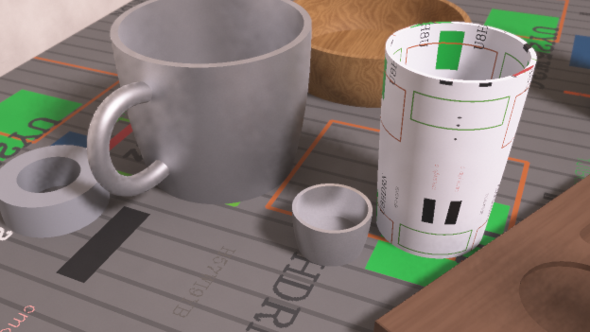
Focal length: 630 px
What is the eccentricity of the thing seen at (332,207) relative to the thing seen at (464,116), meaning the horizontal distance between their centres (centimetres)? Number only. 5
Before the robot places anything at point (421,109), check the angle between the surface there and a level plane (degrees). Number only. 88
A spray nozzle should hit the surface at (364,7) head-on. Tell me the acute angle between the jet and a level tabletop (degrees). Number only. 6
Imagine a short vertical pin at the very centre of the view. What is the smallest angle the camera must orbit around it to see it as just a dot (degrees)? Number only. 55
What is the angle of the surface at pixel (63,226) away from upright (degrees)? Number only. 0
